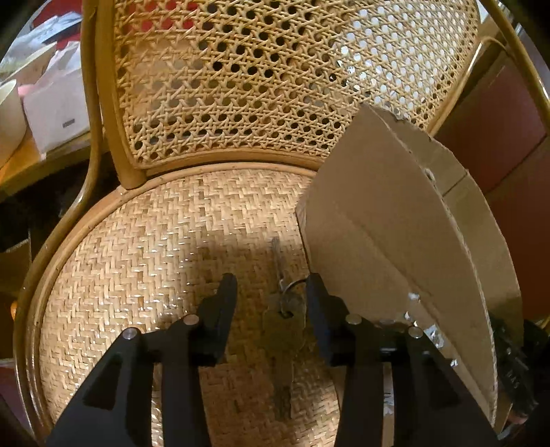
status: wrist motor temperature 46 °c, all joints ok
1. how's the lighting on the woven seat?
uneven, with shadows near the gripper
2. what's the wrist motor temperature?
the wrist motor is at 46 °c.
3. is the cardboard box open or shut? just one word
open
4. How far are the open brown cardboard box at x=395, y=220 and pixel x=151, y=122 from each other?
16 centimetres
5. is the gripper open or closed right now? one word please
open
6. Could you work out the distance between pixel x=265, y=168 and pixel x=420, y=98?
19 centimetres
